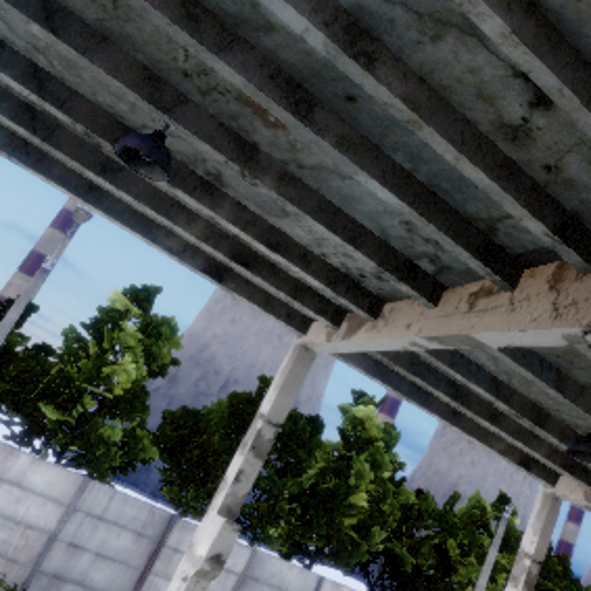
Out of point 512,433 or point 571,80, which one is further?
point 512,433

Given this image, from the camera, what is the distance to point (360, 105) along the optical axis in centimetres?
546

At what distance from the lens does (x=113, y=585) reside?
21.7 m

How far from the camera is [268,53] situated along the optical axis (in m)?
5.44

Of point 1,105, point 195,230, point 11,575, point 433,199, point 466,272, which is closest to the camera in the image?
point 433,199

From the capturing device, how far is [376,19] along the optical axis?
459 cm

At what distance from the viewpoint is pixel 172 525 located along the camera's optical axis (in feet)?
73.9

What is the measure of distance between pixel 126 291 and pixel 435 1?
77.8 ft

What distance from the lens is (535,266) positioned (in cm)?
633

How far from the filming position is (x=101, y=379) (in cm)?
2414

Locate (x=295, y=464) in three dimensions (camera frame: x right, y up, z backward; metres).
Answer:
(0.18, -6.78, -26.96)

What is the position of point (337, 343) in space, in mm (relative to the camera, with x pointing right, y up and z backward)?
(645, -676, -9394)

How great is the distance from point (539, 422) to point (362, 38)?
22.7 feet

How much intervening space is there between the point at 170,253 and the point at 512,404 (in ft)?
17.5

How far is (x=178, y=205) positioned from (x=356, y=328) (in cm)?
276

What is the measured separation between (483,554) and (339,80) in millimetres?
30983

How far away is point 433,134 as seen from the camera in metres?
4.90

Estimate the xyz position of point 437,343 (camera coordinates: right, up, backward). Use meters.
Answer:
(1.64, -0.54, -7.37)

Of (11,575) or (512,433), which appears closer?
(512,433)

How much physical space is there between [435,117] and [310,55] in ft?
3.65

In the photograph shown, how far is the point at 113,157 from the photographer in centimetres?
844

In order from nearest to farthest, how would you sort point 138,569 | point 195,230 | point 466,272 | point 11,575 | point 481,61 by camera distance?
point 481,61
point 466,272
point 195,230
point 11,575
point 138,569

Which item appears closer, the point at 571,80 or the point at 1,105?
the point at 571,80
